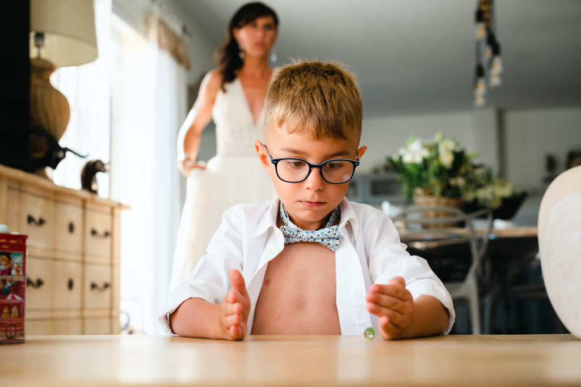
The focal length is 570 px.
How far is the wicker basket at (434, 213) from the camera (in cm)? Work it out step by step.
Edges: (414, 201), (460, 201)
Actual span: about 24.5 cm
Span in the image = 460 - 414 = 46 px
Depth = focal length * actual span / span in the image = 570 * 24.5 / 46 = 303.6 cm
